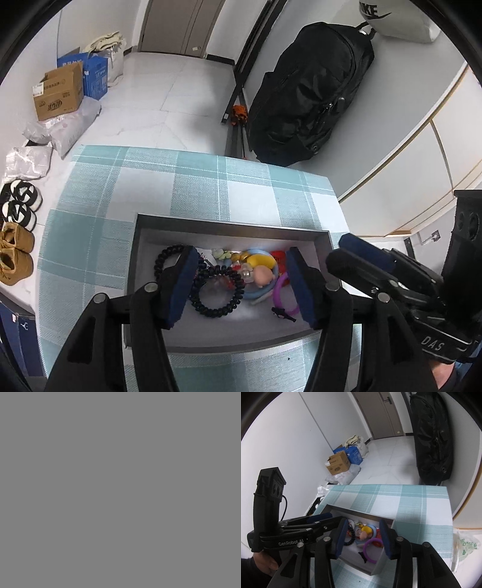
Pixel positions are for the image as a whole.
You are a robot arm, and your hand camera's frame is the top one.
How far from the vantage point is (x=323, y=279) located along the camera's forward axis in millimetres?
81

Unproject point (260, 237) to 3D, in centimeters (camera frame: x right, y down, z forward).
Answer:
(1.9, 3.0, 17.1)

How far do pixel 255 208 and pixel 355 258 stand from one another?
0.156m

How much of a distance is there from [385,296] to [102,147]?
0.320m

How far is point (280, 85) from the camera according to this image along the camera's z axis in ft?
1.241

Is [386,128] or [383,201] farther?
[383,201]

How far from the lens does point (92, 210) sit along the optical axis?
0.512 feet

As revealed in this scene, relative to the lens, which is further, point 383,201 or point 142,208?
point 383,201

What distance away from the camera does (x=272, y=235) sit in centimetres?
17.0

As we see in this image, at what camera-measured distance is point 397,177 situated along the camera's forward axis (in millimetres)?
345

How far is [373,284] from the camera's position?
0.084m

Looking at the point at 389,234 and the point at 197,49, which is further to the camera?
the point at 197,49

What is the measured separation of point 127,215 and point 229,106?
3.097ft

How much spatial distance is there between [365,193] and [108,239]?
1.725 ft

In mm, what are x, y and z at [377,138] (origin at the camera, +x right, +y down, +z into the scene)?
(291, -142, 296)

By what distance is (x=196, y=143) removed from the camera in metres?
0.870

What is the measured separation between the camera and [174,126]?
882mm
